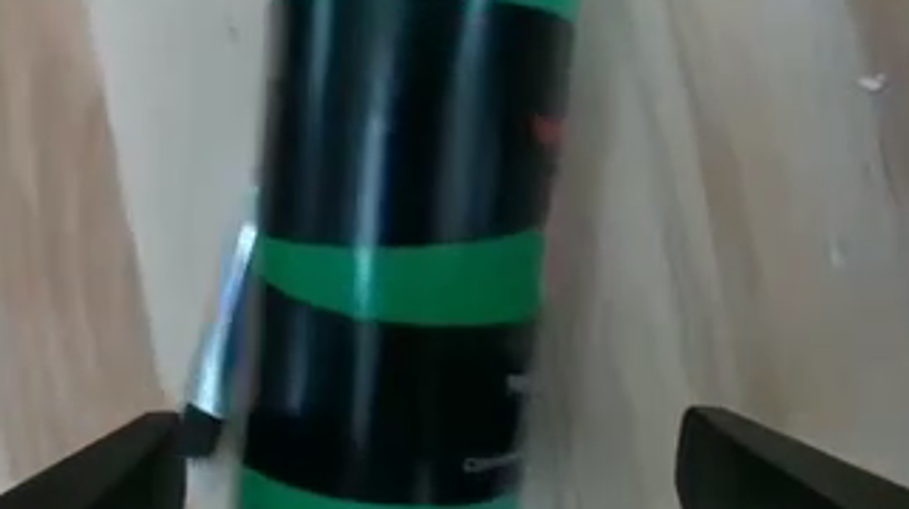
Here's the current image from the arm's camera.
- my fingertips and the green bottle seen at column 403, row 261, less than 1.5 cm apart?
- no
